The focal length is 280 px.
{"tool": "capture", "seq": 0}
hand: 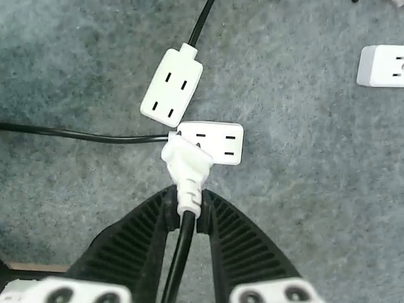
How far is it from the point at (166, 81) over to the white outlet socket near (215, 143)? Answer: 55 millimetres.
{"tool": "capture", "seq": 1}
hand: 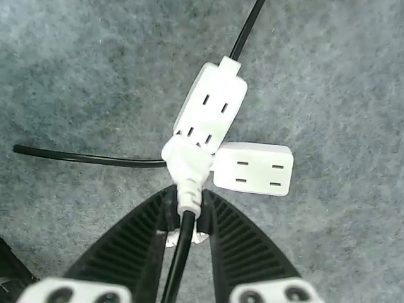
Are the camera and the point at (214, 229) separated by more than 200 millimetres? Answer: No.
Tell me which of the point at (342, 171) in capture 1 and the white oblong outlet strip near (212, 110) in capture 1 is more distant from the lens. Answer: The point at (342, 171) in capture 1.
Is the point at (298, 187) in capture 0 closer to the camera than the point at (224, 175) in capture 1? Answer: No.
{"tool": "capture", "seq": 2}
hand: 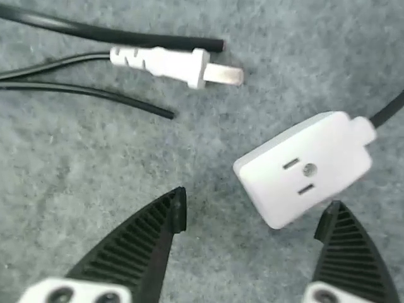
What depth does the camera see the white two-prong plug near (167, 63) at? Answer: 106 millimetres.
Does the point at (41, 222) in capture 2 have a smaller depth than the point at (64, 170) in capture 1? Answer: Yes.
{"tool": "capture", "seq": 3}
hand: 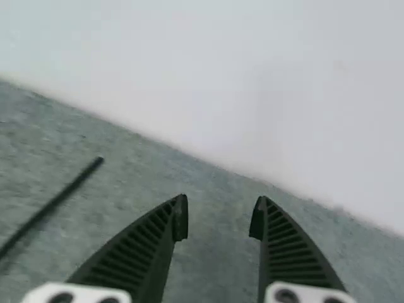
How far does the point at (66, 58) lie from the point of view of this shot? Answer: 222 millimetres.
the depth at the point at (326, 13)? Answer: 164 millimetres.
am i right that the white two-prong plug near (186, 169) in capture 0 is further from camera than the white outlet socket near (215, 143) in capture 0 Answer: No.
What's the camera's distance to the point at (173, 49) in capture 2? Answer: 117 millimetres.
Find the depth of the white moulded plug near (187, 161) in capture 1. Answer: 135 millimetres.
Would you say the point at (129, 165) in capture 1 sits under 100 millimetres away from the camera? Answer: No.
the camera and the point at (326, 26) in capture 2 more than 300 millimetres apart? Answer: No.
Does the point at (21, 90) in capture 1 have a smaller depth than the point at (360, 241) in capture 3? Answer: Yes.
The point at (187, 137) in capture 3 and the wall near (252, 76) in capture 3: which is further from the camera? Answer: The point at (187, 137) in capture 3.
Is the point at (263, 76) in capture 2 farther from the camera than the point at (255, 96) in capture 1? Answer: No.
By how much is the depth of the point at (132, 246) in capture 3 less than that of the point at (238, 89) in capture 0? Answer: 133 millimetres.
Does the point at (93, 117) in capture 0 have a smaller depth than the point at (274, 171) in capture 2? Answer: No.
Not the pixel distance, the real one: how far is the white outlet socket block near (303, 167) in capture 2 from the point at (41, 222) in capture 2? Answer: 113 millimetres.
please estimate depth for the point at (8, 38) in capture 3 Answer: 216 millimetres.
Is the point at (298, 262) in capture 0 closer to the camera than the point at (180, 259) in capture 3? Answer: No.
